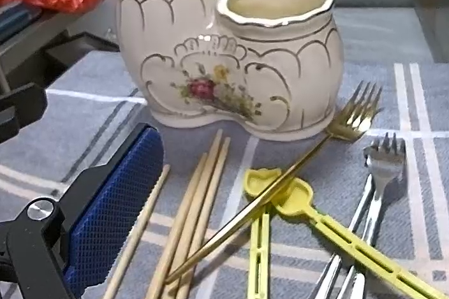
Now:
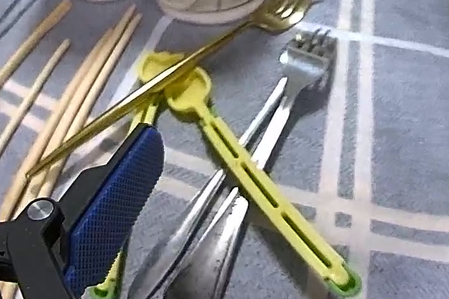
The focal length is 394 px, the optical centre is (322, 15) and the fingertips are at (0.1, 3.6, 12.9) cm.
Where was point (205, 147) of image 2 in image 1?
[318, 240]
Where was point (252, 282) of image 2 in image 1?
out of view
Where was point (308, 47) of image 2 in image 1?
[385, 150]
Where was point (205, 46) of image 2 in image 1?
[298, 160]
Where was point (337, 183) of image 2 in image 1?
[428, 250]
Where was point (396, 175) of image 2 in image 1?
out of view
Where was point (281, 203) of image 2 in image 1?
[394, 268]
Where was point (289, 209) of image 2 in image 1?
[402, 271]
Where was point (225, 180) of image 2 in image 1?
[341, 262]
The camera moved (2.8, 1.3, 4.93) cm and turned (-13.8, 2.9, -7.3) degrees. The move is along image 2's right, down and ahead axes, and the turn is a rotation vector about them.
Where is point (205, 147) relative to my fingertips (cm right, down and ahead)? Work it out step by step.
In image 1: (318, 240)
Lens distortion: large, but it has little effect on this depth
With the camera's turn undone = (318, 240) rotated by (13.8, -2.9, 7.3) degrees = (279, 125)
Parallax in x = 279 - 205 = 74 px
Pixels from centre = 279 - 322 = -43 px
Depth = (focal length × move right - pixels from centre × move ahead) / parallax = (394 × 2.8 - (-43) × 4.93) / 74 = (1103.2 - (-211.99)) / 74 = 1315.19 / 74 = 17.8 cm
Right of the camera ≈ -5.7 cm
Down from the camera ≈ 6.4 cm
Offset = (right, down, depth) - fingertips = (-5.7, 6.4, 17.8) - (0.1, 3.6, 12.9) = (-5.8, 2.8, 4.9) cm
Would closing now pinch that exact spot? no
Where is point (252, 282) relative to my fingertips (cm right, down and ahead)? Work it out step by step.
In image 1: out of view, so can't triangulate
Depth by eye ≈ 12.1 cm
Right of the camera ≈ -2.6 cm
Down from the camera ≈ 10.0 cm
Offset = (right, down, depth) - fingertips = (-2.6, 10.0, 12.1) - (0.1, 3.6, 12.9) = (-2.7, 6.4, -0.8) cm
Would closing now pinch that exact spot? no
